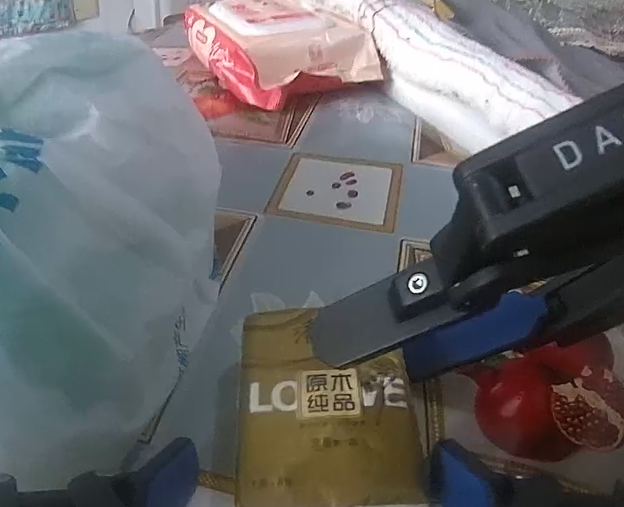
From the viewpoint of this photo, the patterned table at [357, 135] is 326 millimeters away.
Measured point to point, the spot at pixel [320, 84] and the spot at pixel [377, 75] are 45 millimeters apart.
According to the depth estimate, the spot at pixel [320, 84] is 360 millimeters from the camera.
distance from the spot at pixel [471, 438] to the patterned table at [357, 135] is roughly 217 millimeters
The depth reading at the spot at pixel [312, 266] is 230 millimeters.
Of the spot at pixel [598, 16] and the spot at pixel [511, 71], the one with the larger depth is the spot at pixel [598, 16].
